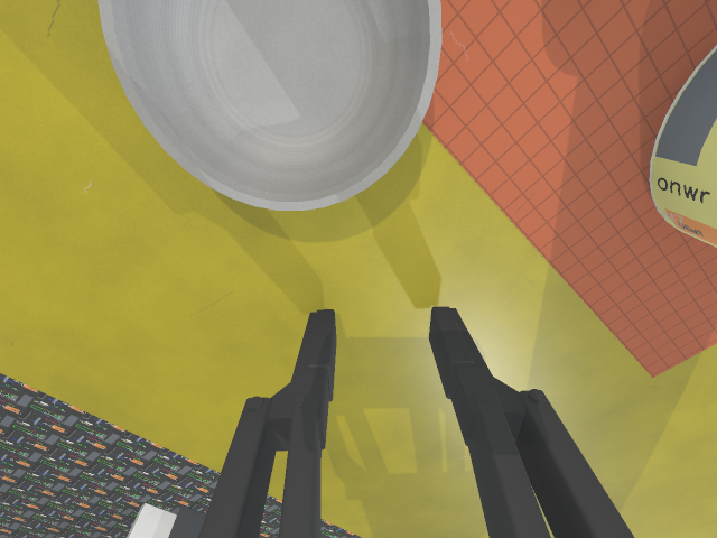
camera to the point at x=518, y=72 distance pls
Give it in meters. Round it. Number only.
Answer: 0.11
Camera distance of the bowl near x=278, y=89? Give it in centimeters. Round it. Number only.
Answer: 10
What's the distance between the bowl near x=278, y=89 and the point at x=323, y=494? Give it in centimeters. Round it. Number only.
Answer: 25
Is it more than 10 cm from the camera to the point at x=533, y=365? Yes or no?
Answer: yes
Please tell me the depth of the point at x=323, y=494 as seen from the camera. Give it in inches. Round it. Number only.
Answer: 9
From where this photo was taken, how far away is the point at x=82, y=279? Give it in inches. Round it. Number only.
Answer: 6
